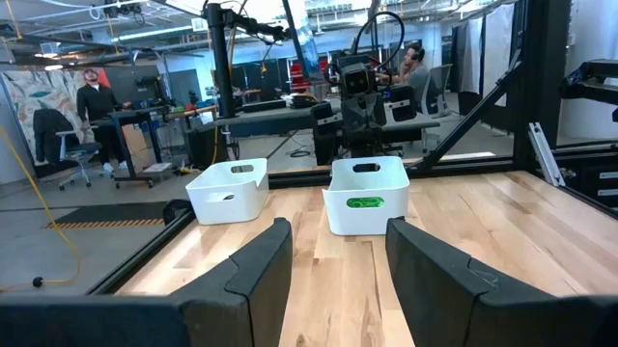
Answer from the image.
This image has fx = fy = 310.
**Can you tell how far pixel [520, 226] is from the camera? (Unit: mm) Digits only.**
478

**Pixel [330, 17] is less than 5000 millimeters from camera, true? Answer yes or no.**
yes

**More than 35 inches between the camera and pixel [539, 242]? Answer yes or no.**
no

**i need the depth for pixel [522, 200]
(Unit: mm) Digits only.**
562

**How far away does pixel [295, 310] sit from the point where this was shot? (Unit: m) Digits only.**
0.359

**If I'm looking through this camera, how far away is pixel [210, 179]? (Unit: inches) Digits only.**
27.9

